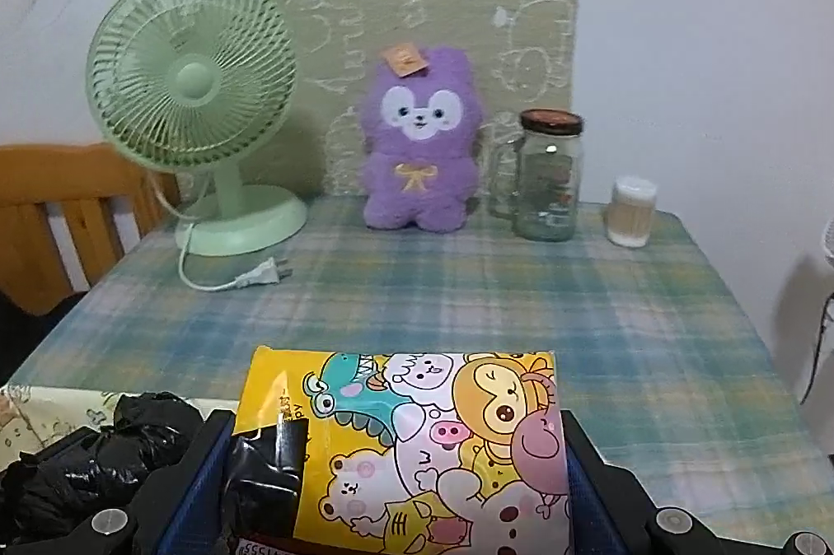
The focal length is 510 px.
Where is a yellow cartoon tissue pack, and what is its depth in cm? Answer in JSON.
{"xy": [402, 467], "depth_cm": 9.6}
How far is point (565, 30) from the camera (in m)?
0.544
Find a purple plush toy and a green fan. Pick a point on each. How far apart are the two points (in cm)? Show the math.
Purple plush toy: pixel (420, 121), depth ≈ 54.8 cm
Green fan: pixel (191, 62), depth ≈ 40.9 cm
Gap across the image ≈ 21.8 cm
Depth gap = 54.8 − 40.9 = 13.9 cm
Total distance = √(gap across the image² + depth gap²) = √(21.8² + 13.9²) = 25.9 cm
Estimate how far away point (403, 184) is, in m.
0.565
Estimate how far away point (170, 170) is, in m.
0.486
